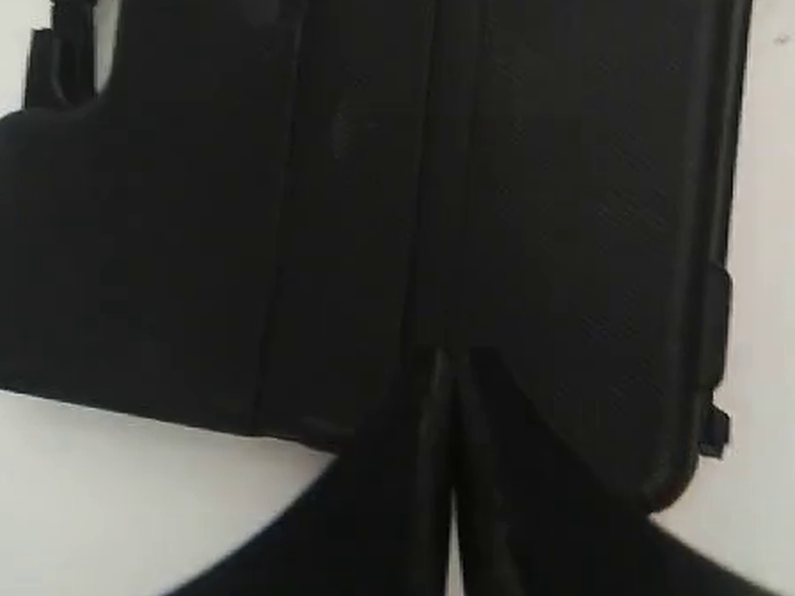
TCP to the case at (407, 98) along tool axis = 13cm.
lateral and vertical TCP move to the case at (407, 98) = 1cm to the left, 2cm up.
